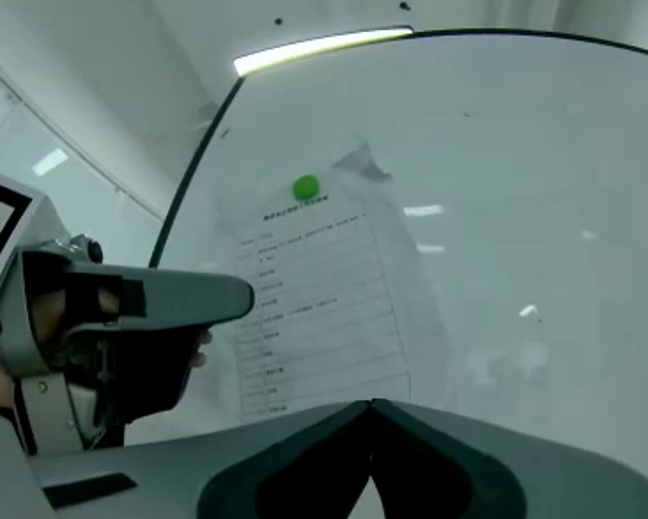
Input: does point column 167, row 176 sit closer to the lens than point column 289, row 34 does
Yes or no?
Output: no
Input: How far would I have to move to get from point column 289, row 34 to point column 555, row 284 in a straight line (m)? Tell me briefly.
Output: 2.78 m or so.
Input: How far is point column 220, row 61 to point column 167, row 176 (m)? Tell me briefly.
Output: roughly 1.26 m
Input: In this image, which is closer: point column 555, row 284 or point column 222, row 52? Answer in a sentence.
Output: Point column 555, row 284 is nearer the lens.
